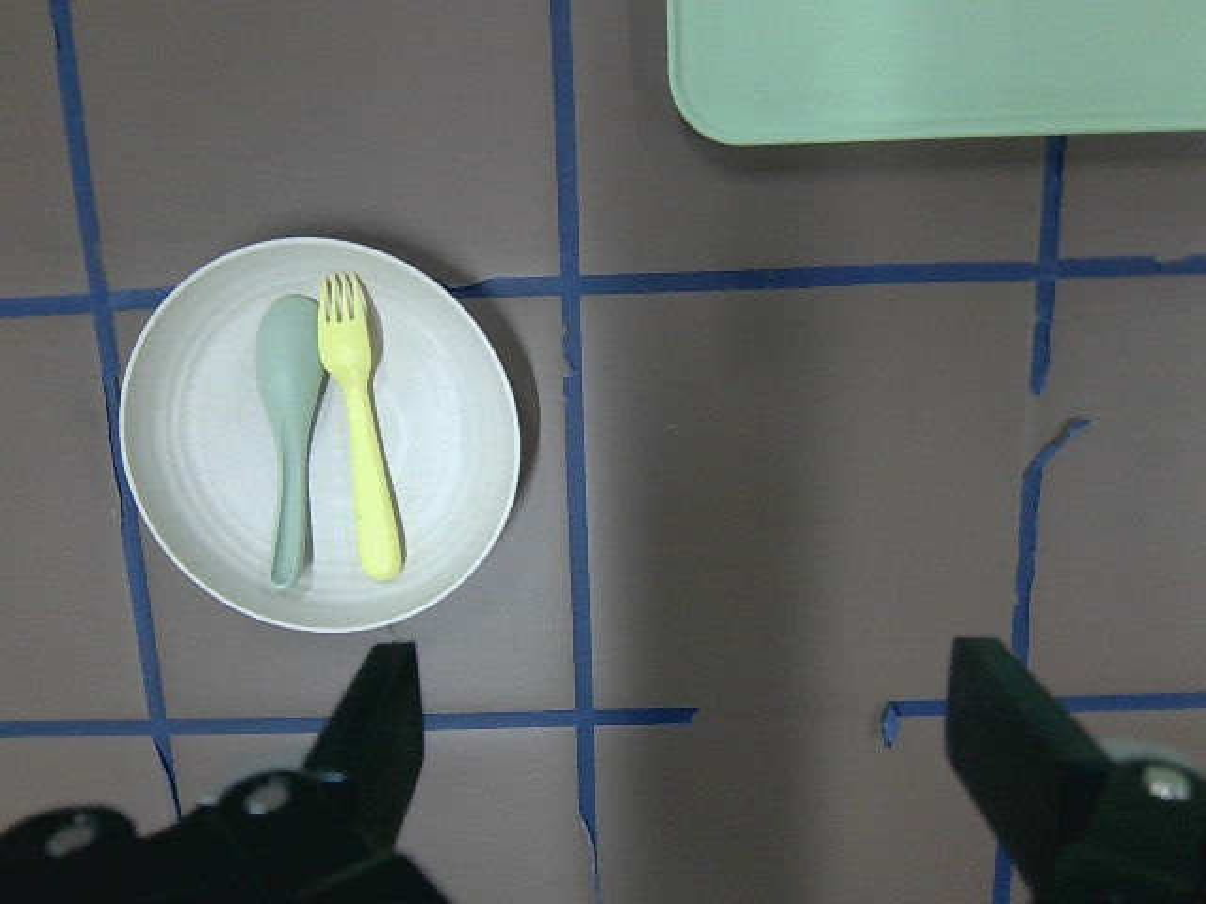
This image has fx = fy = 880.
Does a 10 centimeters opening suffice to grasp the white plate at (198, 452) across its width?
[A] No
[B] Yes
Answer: A
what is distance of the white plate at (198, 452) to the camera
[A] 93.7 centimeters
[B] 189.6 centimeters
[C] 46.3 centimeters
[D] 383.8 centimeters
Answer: C
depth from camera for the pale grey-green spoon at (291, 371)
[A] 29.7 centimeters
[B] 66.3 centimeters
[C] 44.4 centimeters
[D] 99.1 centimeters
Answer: C
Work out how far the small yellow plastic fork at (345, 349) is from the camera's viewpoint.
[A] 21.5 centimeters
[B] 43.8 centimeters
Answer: B
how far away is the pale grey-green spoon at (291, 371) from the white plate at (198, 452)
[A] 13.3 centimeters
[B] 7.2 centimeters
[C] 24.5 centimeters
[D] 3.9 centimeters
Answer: B
